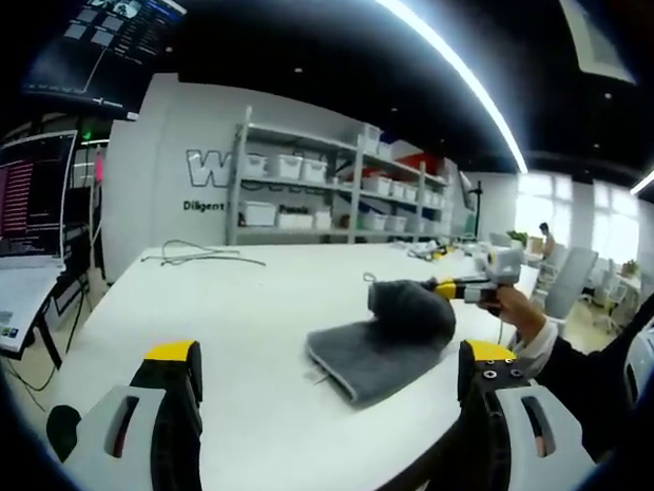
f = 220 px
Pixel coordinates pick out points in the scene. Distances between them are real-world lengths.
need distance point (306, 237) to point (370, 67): around 8.2 feet
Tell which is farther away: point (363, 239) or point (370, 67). point (363, 239)
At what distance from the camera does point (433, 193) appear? around 13.6 feet
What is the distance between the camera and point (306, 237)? around 10.6 feet
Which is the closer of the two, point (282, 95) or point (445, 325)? point (445, 325)
